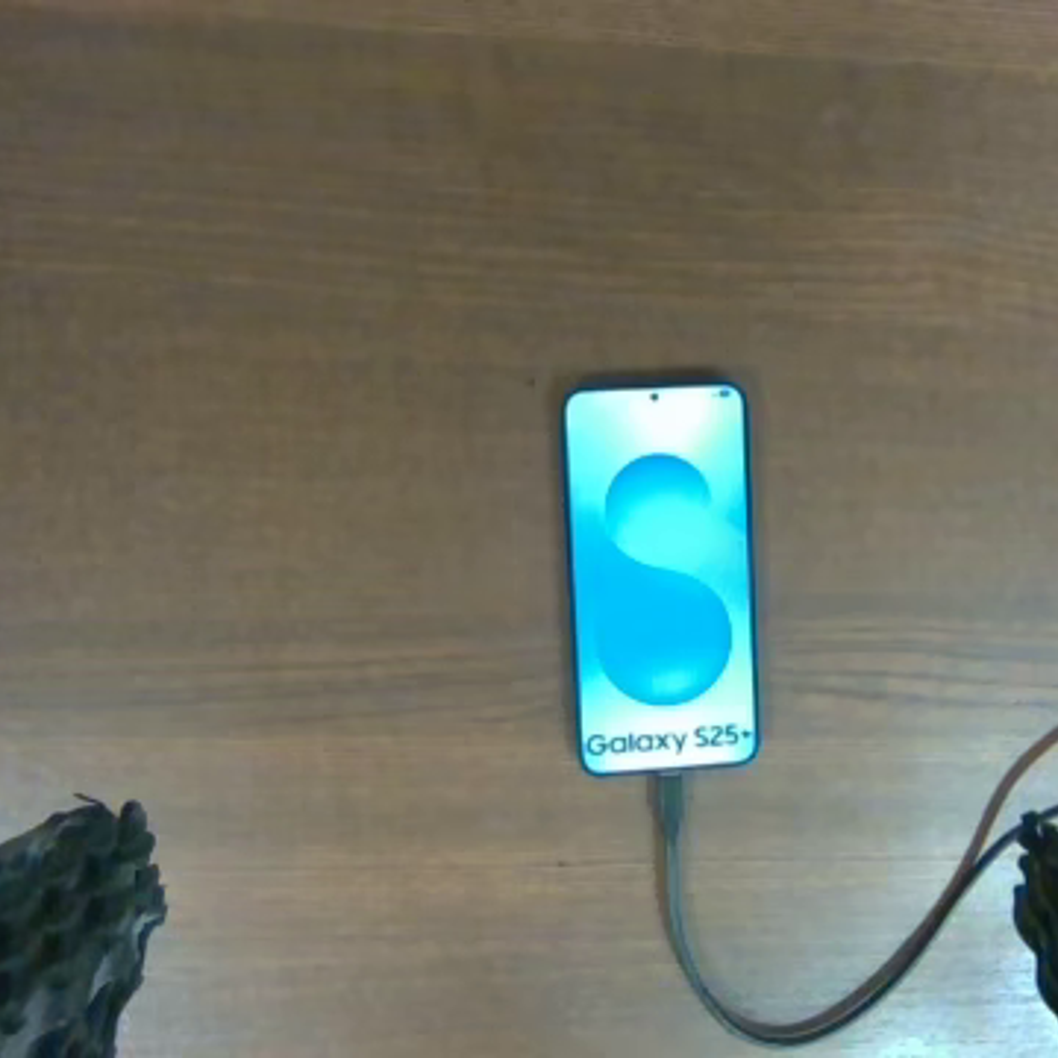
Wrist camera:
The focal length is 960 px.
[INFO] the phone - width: 7.3 centimetres
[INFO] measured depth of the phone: 38.9 centimetres
